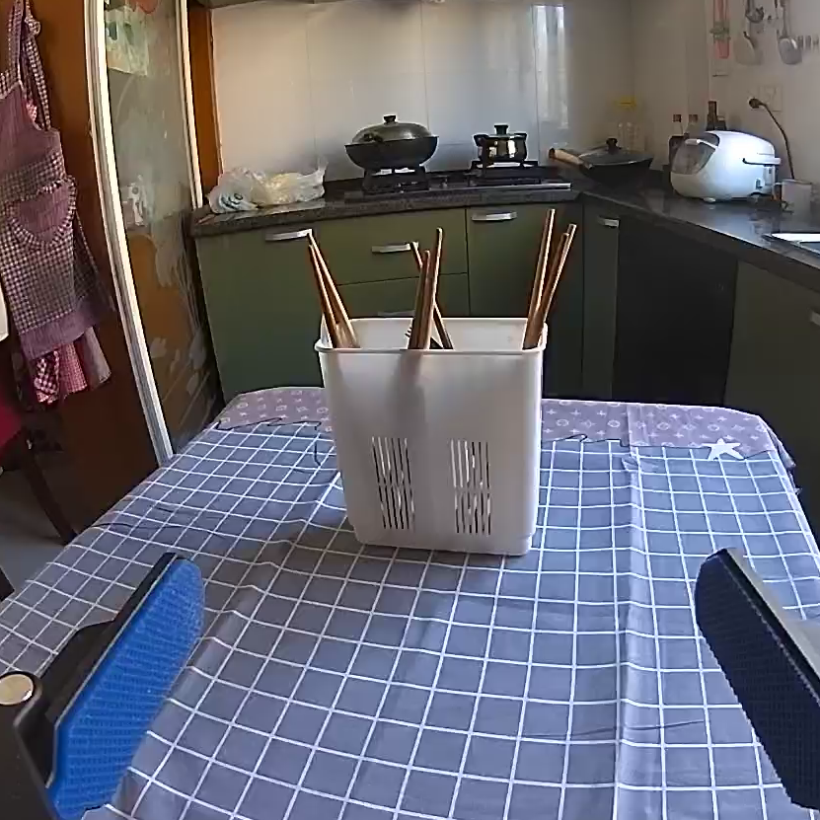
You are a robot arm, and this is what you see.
need width of the white utensil holder
Give it in cm.
~13.5 centimeters

Calculate the distance from the chopstick @ 537,325 to the white utensil holder @ 433,431. Give it in cm.
~9.4 centimeters

Give me the depth of the chopstick @ 537,325. Give it in cm.
~38.2 centimeters

Give the depth of the white utensil holder relative to the camera. Give it in cm.
~38.2 centimeters

